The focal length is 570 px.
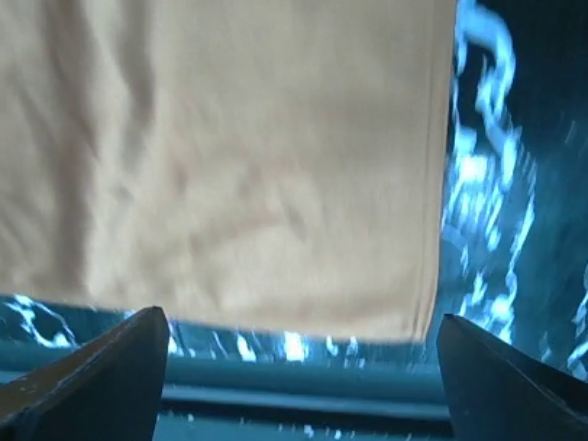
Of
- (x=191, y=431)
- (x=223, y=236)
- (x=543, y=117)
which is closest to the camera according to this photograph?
(x=543, y=117)

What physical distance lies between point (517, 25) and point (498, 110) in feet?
0.085

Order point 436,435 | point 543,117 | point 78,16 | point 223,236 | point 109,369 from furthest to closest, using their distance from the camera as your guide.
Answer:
point 436,435 > point 223,236 > point 78,16 > point 543,117 > point 109,369

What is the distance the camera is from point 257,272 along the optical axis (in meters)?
0.236

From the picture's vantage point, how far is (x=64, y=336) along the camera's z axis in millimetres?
286

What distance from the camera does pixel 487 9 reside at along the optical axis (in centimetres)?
16.9

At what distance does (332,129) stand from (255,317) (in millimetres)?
94

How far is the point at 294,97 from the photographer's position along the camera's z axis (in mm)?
196

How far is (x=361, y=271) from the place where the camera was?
0.223m

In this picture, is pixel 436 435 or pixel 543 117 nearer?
pixel 543 117

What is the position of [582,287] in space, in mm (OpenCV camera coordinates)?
(106, 24, 204)

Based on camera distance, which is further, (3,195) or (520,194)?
(3,195)

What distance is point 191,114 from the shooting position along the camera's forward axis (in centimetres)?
20.9

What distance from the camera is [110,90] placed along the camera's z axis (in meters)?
0.212

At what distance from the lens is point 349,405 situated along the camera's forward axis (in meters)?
0.264

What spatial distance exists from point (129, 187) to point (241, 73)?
70 mm

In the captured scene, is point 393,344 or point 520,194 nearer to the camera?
point 520,194

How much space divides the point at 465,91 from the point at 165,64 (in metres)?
0.102

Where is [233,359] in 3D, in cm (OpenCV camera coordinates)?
(-2.8, 6.6, 26.5)

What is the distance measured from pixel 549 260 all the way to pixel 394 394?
94 mm

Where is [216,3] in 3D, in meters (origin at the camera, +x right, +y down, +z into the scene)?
(-0.025, -0.070, 0.188)

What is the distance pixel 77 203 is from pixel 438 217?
0.148 m

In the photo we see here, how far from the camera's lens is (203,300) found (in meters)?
0.251
